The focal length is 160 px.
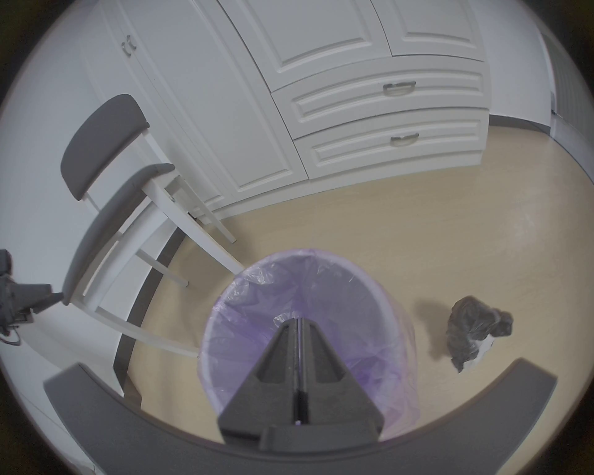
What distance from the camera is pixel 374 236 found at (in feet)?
1.501

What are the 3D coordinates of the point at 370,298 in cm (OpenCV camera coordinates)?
(7.2, 5.9, 14.4)

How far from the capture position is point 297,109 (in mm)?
442

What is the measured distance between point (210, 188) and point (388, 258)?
2.758ft

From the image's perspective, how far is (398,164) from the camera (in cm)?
54.3

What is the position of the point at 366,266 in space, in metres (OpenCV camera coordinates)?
(0.187, 0.076, 0.410)

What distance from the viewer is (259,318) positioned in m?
0.237

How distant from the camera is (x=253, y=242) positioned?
675mm

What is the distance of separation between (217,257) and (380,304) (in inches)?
12.44

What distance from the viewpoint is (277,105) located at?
43.7 cm

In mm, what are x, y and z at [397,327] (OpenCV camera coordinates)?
(86, 77, 112)

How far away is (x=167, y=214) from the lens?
231mm

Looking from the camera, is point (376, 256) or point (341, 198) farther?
point (341, 198)

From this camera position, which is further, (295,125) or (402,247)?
(295,125)

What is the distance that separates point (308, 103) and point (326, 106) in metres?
0.058

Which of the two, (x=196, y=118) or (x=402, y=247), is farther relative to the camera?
(x=196, y=118)

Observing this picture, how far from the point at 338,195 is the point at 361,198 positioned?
0.336 feet

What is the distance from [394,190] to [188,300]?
96.6 centimetres

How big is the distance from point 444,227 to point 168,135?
3.651 feet

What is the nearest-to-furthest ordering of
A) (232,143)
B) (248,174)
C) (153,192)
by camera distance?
(153,192) → (232,143) → (248,174)

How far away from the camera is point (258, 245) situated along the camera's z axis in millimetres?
648

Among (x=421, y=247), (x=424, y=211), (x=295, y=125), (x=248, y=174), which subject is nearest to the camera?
(x=421, y=247)

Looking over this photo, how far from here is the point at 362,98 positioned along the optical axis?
1.244 ft
